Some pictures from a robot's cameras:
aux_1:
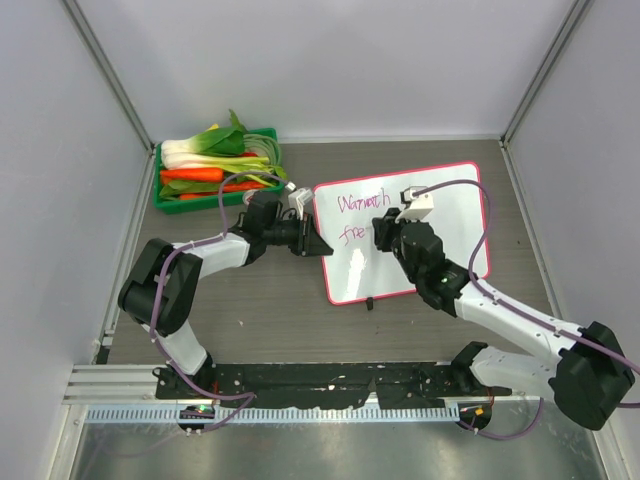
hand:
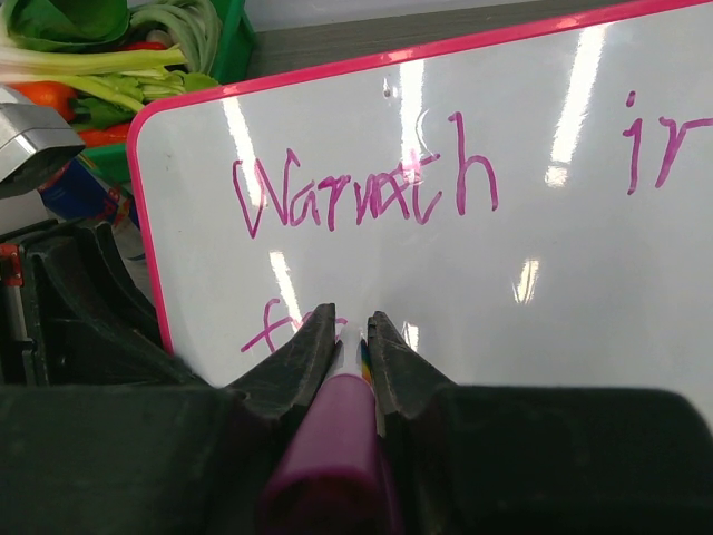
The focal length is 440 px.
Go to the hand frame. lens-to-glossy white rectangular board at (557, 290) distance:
18.9 cm
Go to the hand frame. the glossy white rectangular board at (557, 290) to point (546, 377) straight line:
4.0 cm
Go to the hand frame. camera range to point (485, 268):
19.6 cm
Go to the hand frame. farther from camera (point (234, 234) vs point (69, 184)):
Point (69, 184)
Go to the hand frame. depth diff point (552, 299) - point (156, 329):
-6.1 cm
